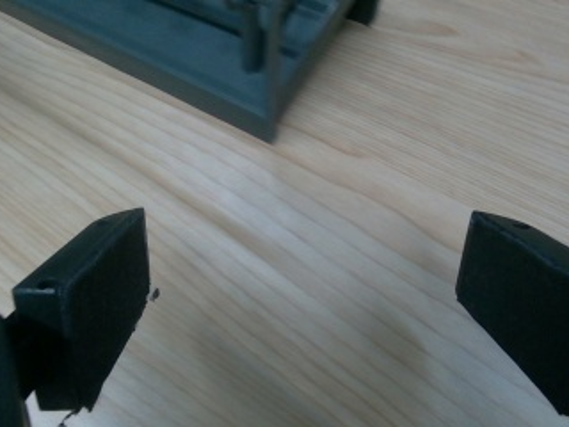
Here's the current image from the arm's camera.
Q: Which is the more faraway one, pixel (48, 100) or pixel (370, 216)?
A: Out of pixel (48, 100) and pixel (370, 216), the one further from the camera is pixel (48, 100).
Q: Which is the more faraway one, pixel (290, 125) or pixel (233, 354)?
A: Out of pixel (290, 125) and pixel (233, 354), the one further from the camera is pixel (290, 125).
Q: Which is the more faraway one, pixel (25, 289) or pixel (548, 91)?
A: Out of pixel (25, 289) and pixel (548, 91), the one further from the camera is pixel (548, 91).
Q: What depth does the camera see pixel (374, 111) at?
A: Along the camera's viewing axis, pixel (374, 111) is 0.166 m out.
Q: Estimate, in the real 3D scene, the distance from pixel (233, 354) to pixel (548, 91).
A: The distance of pixel (233, 354) from pixel (548, 91) is about 0.171 m.
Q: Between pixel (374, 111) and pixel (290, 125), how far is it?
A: The distance from pixel (290, 125) to pixel (374, 111) is 0.036 m.
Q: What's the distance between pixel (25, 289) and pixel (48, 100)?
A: The 3D distance between pixel (25, 289) and pixel (48, 100) comes to 0.143 m.
